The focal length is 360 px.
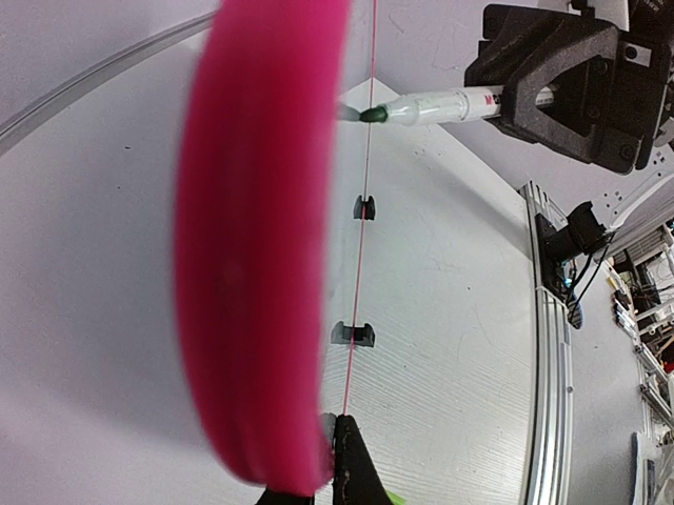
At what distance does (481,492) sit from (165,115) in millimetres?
559

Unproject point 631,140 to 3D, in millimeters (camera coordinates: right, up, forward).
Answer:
(139, 49, 119)

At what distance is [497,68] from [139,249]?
11.45 inches

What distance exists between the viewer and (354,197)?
17.14 inches

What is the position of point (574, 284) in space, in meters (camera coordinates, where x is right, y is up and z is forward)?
(0.478, -0.075, 0.582)

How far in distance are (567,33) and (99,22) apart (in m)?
0.478

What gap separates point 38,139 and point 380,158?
0.444m

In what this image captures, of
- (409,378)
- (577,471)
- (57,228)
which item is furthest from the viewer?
(577,471)

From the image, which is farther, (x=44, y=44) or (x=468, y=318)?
(x=468, y=318)

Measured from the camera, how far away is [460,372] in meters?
0.379

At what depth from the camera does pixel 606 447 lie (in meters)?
0.439

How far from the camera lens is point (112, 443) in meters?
0.198

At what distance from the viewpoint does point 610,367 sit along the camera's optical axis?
1.851 ft

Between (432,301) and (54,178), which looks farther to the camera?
(432,301)

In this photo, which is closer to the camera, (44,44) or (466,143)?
(44,44)

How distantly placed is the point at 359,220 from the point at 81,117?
0.344m

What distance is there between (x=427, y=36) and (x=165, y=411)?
0.697 m

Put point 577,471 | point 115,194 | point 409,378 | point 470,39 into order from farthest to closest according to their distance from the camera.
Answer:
point 470,39 → point 577,471 → point 409,378 → point 115,194

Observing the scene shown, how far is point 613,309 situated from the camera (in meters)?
0.704

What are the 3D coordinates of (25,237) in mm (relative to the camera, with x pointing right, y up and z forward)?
(-258, 8, 231)

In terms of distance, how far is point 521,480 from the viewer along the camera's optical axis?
33.8 cm

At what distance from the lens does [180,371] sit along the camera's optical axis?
0.250 m

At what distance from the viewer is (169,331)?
26.2 cm
